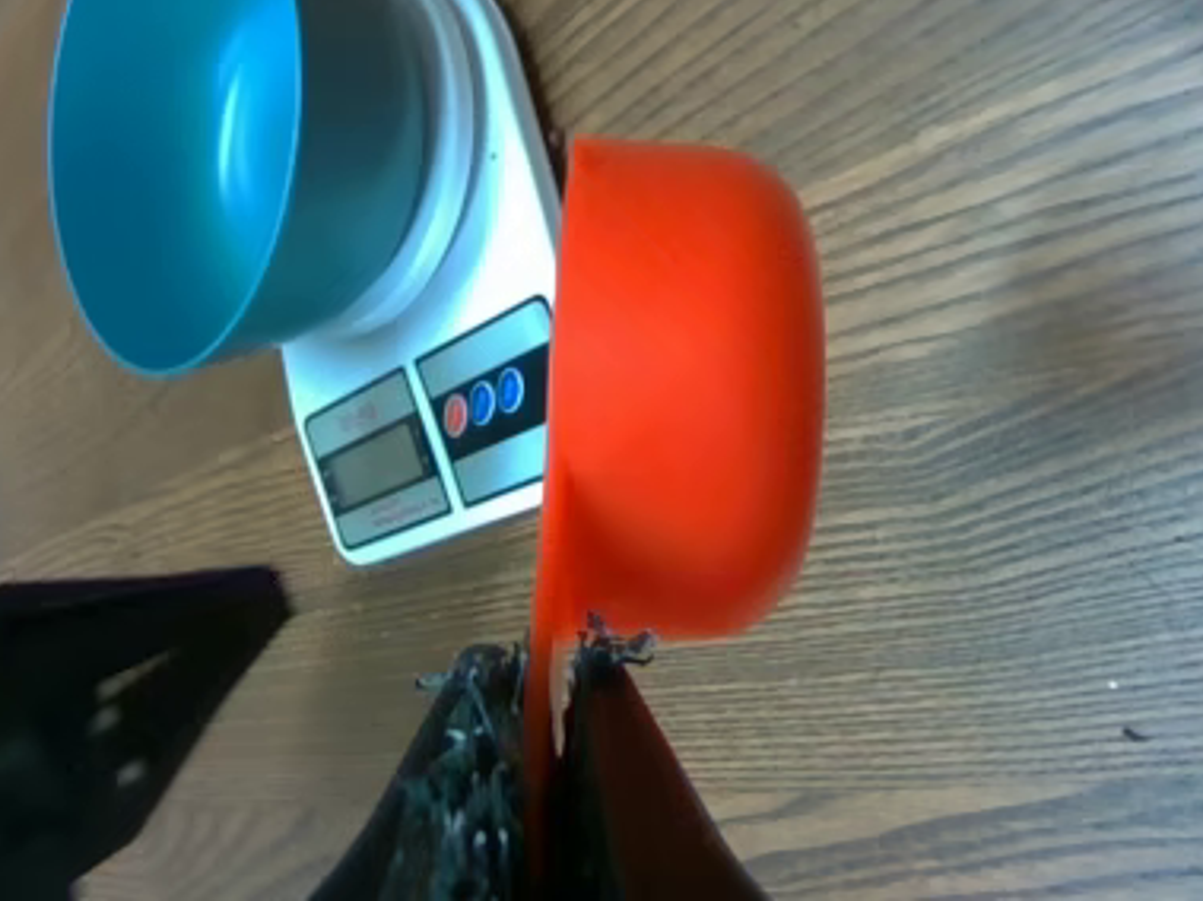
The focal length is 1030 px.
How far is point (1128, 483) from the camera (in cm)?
23.6
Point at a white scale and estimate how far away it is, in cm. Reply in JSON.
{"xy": [417, 379], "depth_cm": 36.8}
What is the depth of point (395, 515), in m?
0.383
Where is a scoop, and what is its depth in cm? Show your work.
Position in the image: (684, 379)
Edge pixels: (550, 452), (816, 473)
Apparent span = √((816 - 550)² + (473 - 452)²) = 267 px
Real span ≈ 2.8 cm
Distance = focal length · real span / apparent span = 1030 · 2.8 / 267 = 10.8 cm
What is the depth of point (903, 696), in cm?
27.1
